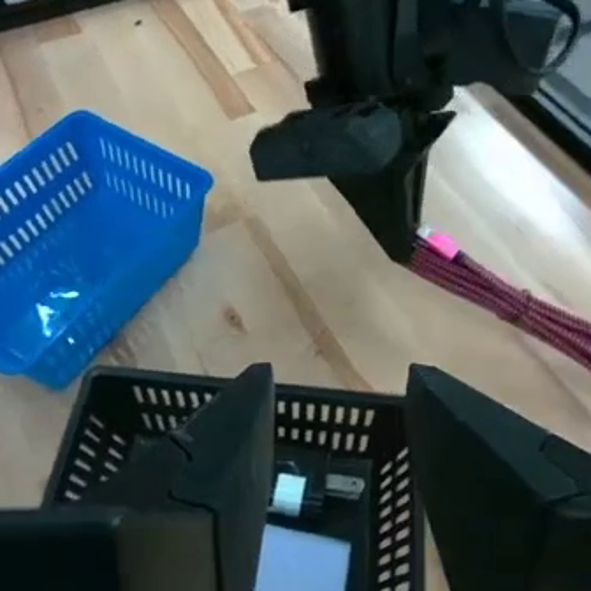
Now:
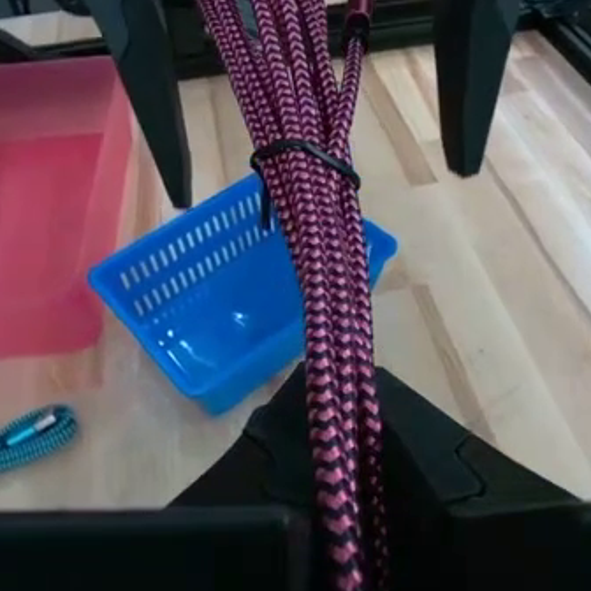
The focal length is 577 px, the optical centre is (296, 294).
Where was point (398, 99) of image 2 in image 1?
[205, 32]
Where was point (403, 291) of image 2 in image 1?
[237, 224]
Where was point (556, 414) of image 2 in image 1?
[396, 314]
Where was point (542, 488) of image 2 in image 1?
on the gripper
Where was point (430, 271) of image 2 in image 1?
[260, 202]
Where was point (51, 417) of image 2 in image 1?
out of view
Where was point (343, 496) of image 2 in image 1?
on the gripper
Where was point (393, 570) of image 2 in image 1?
on the gripper
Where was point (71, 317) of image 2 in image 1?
out of view
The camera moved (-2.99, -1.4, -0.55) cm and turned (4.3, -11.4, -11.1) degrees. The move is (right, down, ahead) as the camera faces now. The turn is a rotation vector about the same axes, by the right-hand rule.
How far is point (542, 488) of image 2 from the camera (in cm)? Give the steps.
Match in image 1: it moves with the camera, so can't triangulate
Estimated depth: about 6.3 cm
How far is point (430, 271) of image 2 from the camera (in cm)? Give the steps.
Match in image 1: (260, 202)
Lens distortion: small
With the camera's turn undone = (260, 202) rotated by (-4.3, 11.4, 11.1) degrees = (389, 251)
Parallax in x = 389 - 430 = -41 px
Pixels from centre = 389 - 296 = 93 px
Depth = (focal length * move right - pixels from centre * move ahead) / parallax = (577 * (-2.99) - 93 * (-0.55)) / (-41) = (-1725.23 - (-51.15)) / (-41) = -1674.08 / (-41) = 40.8 cm
